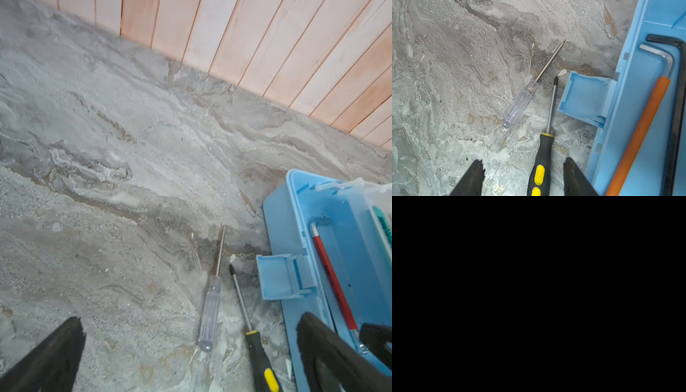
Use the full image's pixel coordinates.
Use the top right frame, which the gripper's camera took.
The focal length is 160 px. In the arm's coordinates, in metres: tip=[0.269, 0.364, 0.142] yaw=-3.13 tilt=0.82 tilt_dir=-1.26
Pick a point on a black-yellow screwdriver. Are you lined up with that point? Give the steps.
Black-yellow screwdriver: at (544, 149)
Going straight down, the gripper lands at: (545, 148)
Gap right in the picture: about -0.002 m
Gap up in the picture: about 0.000 m
Picture right, in the arm's axes = (cos(yaw), sin(yaw)) = (cos(-3.13), sin(-3.13)) = (-1.000, -0.012)
Picture up, in the arm's axes = (-sin(yaw), cos(yaw)) = (0.012, -1.000)
Move = gap right * picture right + gap up * picture up = -0.002 * (-1.000, -0.012) + 0.000 * (0.012, -1.000) = (0.002, 0.000) m
New position = tip + move = (0.269, 0.364) + (0.002, 0.000) = (0.271, 0.364) m
Length of the move = sqrt(0.002^2 + 0.000^2) = 0.002 m
Lined up (within 0.02 m)? 0.002 < 0.02, so yes
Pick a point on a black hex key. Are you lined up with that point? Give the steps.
Black hex key: at (677, 134)
Going straight down, the gripper lands at: (545, 148)
Gap right in the picture: about 0.139 m
Gap up in the picture: about 0.015 m
Picture right, in the arm's axes = (cos(yaw), sin(yaw)) = (cos(-3.13), sin(-3.13)) = (-1.000, -0.012)
Picture up, in the arm's axes = (-sin(yaw), cos(yaw)) = (0.012, -1.000)
Move = gap right * picture right + gap up * picture up = 0.139 * (-1.000, -0.012) + 0.015 * (0.012, -1.000) = (-0.139, -0.017) m
New position = tip + move = (0.269, 0.364) + (-0.139, -0.017) = (0.130, 0.347) m
Length of the move = sqrt((-0.139)^2 + (-0.017)^2) = 0.140 m
Lined up (within 0.02 m)? 0.140 >= 0.02, so no
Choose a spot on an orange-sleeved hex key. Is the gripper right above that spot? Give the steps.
Orange-sleeved hex key: at (637, 139)
Going straight down, the gripper lands at: (545, 148)
Gap right in the picture: about 0.102 m
Gap up in the picture: about 0.011 m
Picture right, in the arm's axes = (cos(yaw), sin(yaw)) = (cos(-3.13), sin(-3.13)) = (-1.000, -0.012)
Picture up, in the arm's axes = (-sin(yaw), cos(yaw)) = (0.012, -1.000)
Move = gap right * picture right + gap up * picture up = 0.102 * (-1.000, -0.012) + 0.011 * (0.012, -1.000) = (-0.102, -0.012) m
New position = tip + move = (0.269, 0.364) + (-0.102, -0.012) = (0.167, 0.352) m
Length of the move = sqrt((-0.102)^2 + (-0.012)^2) = 0.103 m
Lined up (within 0.02 m)? 0.103 >= 0.02, so no
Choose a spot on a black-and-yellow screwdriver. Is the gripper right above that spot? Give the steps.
Black-and-yellow screwdriver: at (539, 181)
Going straight down, the gripper lands at: (545, 148)
Gap right in the picture: about -0.007 m
Gap up in the picture: about -0.031 m
Picture right, in the arm's axes = (cos(yaw), sin(yaw)) = (cos(-3.13), sin(-3.13)) = (-1.000, -0.012)
Picture up, in the arm's axes = (-sin(yaw), cos(yaw)) = (0.012, -1.000)
Move = gap right * picture right + gap up * picture up = -0.007 * (-1.000, -0.012) + (-0.031) * (0.012, -1.000) = (0.007, 0.031) m
New position = tip + move = (0.269, 0.364) + (0.007, 0.031) = (0.276, 0.395) m
Length of the move = sqrt(0.007^2 + 0.031^2) = 0.032 m
Lined up (within 0.02 m)? 0.032 >= 0.02, so no
